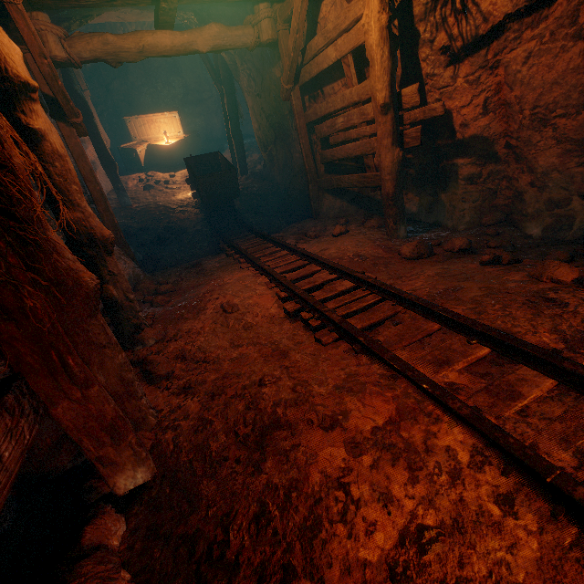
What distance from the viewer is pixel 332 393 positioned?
1.91m

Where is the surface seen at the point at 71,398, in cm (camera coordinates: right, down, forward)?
(-112, 54, 148)

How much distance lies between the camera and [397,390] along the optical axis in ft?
6.03

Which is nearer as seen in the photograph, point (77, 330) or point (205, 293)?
point (77, 330)

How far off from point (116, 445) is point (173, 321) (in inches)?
87.9

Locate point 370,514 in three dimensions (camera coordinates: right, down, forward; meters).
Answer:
(0.34, 0.97, 1.27)

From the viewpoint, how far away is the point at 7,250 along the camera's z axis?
1240 mm

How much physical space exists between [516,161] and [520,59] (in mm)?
1136

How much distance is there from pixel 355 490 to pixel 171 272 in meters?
5.53

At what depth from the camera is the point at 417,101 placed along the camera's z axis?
3.85 m

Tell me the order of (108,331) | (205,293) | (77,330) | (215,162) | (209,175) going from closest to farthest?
(77,330) → (108,331) → (205,293) → (209,175) → (215,162)

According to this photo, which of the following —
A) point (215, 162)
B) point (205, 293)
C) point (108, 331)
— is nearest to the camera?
point (108, 331)

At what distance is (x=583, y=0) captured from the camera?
8.45 ft

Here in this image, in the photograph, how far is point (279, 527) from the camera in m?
1.32

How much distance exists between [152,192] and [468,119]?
9.88 m

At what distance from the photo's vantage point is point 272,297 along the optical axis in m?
3.69

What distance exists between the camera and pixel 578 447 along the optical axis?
137cm

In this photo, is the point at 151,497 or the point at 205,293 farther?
the point at 205,293

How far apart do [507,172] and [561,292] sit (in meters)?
2.49

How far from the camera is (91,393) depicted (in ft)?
4.97

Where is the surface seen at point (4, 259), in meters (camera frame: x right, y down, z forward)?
(-1.16, -0.13, 1.17)

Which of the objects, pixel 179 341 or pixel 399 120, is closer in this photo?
pixel 179 341

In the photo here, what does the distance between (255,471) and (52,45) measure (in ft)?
20.4
